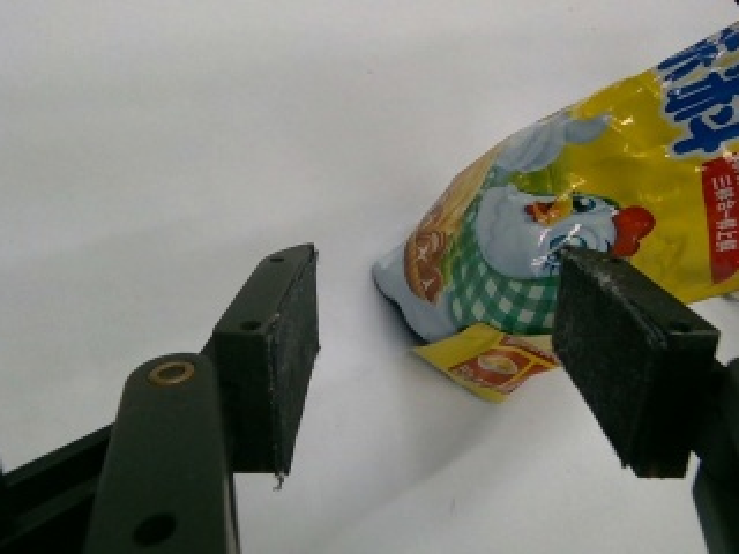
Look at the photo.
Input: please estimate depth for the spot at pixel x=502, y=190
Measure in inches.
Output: around 6 in
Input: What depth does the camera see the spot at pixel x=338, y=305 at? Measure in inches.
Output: around 7 in
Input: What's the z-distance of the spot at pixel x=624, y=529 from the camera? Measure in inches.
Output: around 8 in
